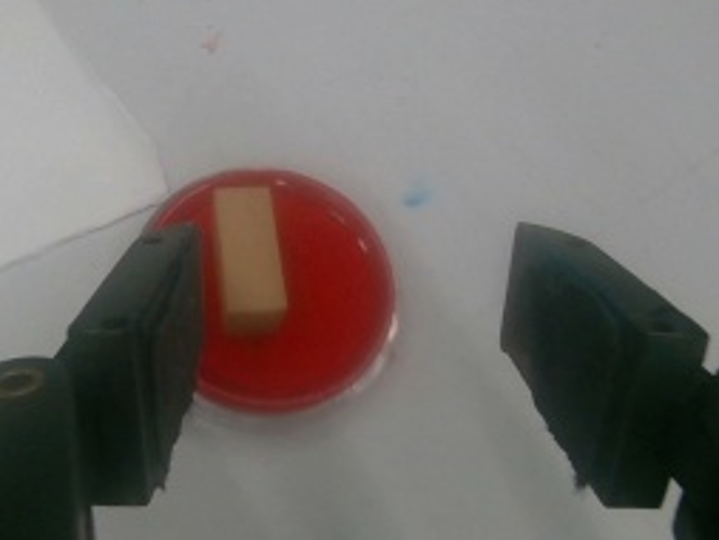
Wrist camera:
(1) In the wrist camera image, which vertical direction is the round red dish at (x=271, y=373) from the wooden block at (x=245, y=248)? Reply with down or up.
Solution: down
(2) I'm curious, is the wooden block at (x=245, y=248) narrower than 4 cm? Write 1 for yes and 0 for no.
Solution: 1
